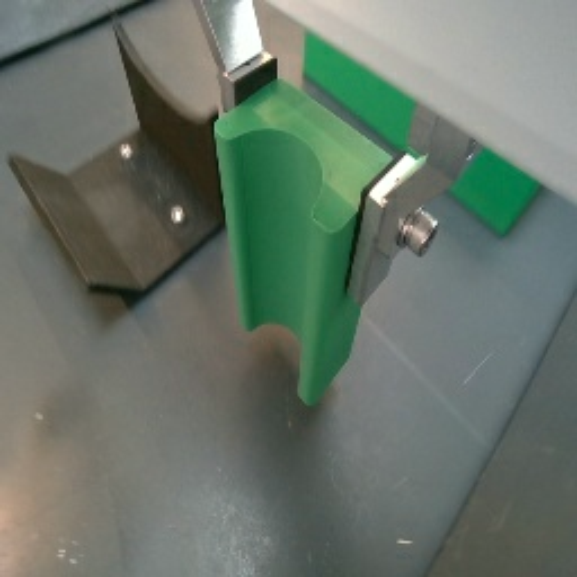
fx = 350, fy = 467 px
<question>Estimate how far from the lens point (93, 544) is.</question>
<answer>17.9 centimetres</answer>
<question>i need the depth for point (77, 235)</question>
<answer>23.3 centimetres</answer>
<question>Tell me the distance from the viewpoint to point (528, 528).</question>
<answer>15.9 centimetres</answer>
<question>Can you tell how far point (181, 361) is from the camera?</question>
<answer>22.5 centimetres</answer>
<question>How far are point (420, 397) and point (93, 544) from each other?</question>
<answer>19.2 centimetres</answer>
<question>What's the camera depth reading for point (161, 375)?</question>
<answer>22.0 centimetres</answer>
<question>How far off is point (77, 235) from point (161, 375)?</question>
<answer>9.1 centimetres</answer>
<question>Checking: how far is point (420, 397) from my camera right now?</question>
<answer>21.7 centimetres</answer>
